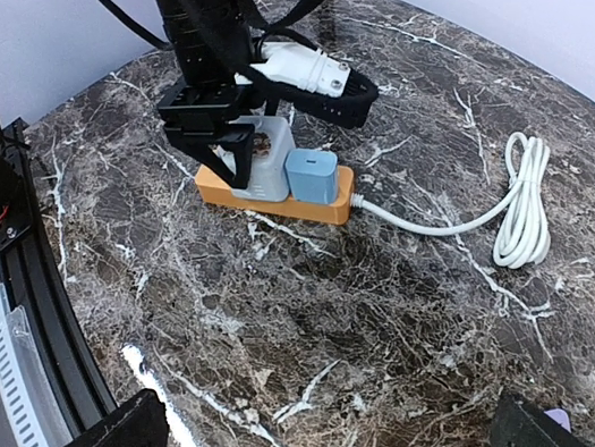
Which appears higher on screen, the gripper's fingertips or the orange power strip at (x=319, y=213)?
The orange power strip at (x=319, y=213).
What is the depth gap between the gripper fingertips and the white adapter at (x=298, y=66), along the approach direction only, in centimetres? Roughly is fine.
21
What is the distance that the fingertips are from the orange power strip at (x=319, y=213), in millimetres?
279
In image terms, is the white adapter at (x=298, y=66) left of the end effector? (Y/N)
Y.
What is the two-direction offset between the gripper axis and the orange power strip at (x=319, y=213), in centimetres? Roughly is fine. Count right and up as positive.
[-1, -6]
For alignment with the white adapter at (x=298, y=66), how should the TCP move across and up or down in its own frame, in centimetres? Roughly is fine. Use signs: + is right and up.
[-2, 7]
